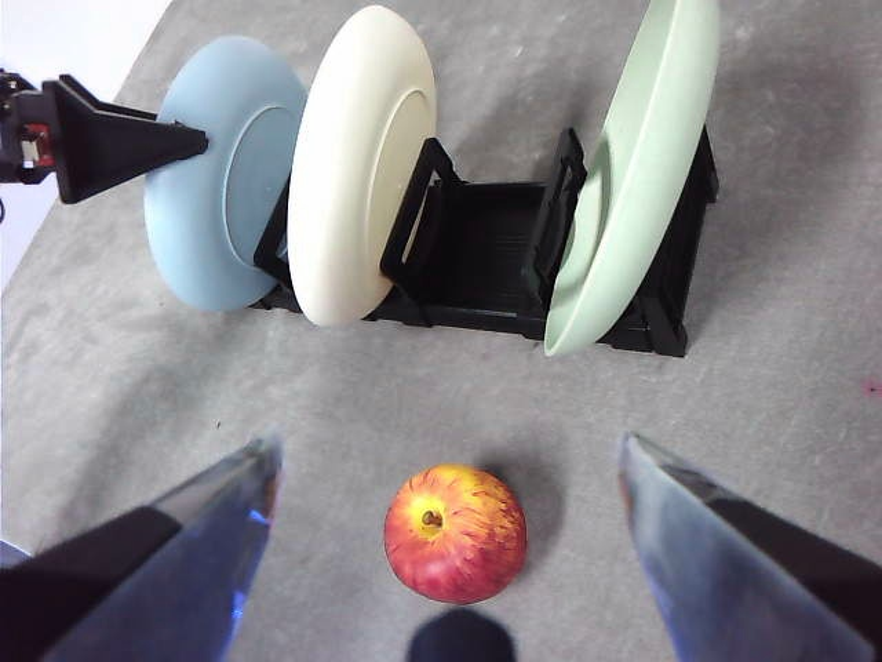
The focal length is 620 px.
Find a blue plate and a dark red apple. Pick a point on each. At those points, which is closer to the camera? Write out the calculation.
Blue plate: pixel (228, 179), depth ≈ 42.0 cm
Dark red apple: pixel (455, 535), depth ≈ 31.2 cm
Comparison: 31.2 < 42.0
Closer: dark red apple
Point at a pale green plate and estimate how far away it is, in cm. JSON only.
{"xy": [641, 164], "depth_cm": 22.6}
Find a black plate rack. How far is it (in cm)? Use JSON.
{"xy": [481, 248], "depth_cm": 45.9}
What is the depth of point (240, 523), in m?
0.108
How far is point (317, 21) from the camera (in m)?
0.714
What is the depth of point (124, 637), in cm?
7.7
